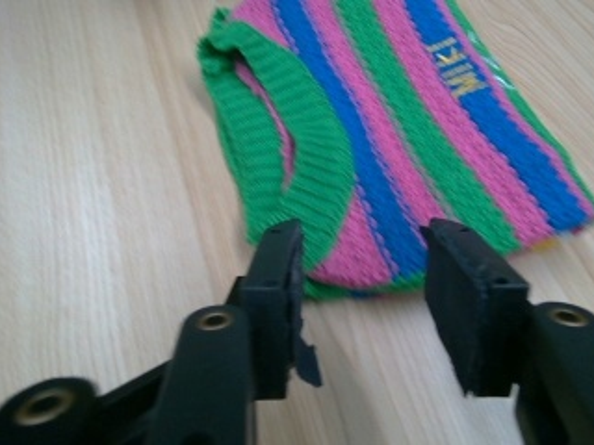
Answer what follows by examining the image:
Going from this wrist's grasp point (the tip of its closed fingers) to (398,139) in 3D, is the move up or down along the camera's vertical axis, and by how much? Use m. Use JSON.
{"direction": "up", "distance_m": 0.042}

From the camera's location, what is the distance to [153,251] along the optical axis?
15.4 centimetres

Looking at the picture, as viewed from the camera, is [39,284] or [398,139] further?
[398,139]

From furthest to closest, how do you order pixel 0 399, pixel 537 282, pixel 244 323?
pixel 537 282, pixel 0 399, pixel 244 323

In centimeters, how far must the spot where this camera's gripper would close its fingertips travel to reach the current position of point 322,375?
5.4

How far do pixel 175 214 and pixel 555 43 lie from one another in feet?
0.773

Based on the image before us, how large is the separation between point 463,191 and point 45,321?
15.7cm

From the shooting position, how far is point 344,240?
14.7 cm

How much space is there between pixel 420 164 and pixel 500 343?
0.105 m

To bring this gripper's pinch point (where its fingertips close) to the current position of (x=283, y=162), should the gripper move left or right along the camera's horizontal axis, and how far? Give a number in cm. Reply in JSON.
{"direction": "left", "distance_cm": 2.4}

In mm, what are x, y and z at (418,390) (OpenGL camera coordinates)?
(42, -58, -137)

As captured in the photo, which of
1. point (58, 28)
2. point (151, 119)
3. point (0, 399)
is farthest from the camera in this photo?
point (58, 28)

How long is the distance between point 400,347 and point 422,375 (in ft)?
0.039

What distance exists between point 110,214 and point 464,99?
0.516ft

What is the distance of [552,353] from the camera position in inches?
2.26

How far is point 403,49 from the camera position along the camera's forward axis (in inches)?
7.62

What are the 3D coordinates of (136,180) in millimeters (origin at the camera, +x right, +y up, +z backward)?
(-64, 17, -167)

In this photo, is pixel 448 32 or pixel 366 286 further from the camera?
pixel 448 32

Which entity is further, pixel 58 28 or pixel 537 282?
pixel 58 28

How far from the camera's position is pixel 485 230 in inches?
5.80

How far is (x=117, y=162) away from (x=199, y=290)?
0.216 ft

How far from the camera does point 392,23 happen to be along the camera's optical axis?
20.1cm

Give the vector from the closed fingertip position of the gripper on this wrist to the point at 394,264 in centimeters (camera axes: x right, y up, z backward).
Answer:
(1.6, -0.9, -3.1)

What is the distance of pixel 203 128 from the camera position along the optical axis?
180 millimetres

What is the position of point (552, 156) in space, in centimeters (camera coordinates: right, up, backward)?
(10.5, 2.7, -15.7)

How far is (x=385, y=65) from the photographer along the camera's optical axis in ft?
0.622

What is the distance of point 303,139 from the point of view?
0.165 meters
